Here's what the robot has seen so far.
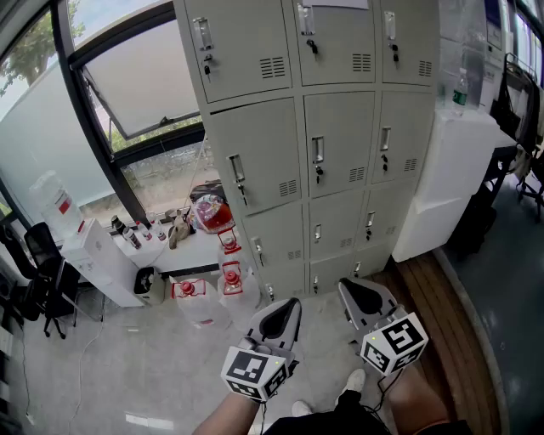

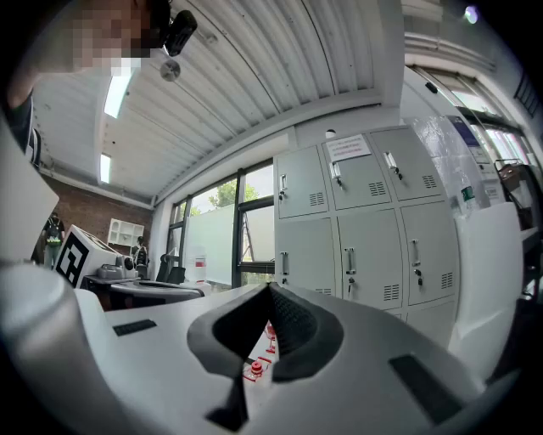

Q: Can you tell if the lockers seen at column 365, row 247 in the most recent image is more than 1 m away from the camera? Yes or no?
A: No.
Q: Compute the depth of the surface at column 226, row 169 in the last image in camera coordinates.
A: 2.00 m from the camera.
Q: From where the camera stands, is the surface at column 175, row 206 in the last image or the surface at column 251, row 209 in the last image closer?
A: The surface at column 251, row 209 in the last image is in front.
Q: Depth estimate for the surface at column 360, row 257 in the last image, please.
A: I'd estimate 0.46 m.
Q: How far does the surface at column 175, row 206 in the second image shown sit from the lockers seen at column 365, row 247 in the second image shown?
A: Just about 4.11 m.
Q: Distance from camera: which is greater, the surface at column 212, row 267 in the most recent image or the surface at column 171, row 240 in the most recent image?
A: The more distant is the surface at column 171, row 240 in the most recent image.
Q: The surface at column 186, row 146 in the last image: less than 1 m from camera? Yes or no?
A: No.
